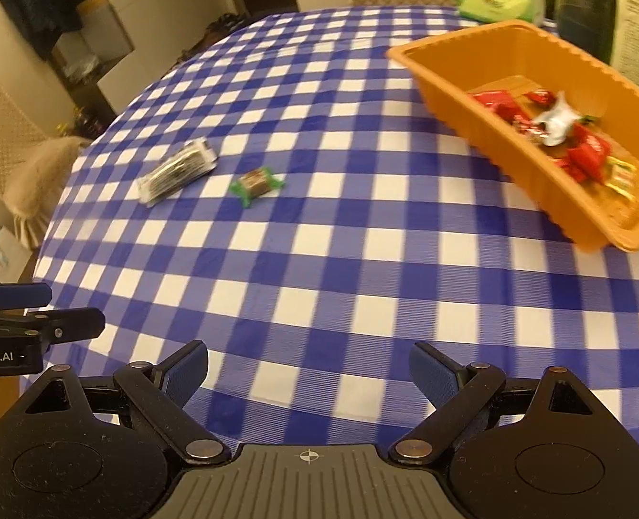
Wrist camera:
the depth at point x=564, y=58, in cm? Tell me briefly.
The estimated depth of point x=564, y=58 from the camera is 28.0cm.
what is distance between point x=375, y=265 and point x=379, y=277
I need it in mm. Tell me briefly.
Going straight from point x=375, y=265 to point x=379, y=277 covers 10mm.
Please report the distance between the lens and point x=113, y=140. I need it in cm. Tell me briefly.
Along the camera's viewing axis, point x=113, y=140 is 44.2cm out.
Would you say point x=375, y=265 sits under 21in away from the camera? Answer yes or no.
yes
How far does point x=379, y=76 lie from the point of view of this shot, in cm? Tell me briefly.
Point x=379, y=76 has a depth from the camera of 38.6cm.
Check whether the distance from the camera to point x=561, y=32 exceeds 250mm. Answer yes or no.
yes
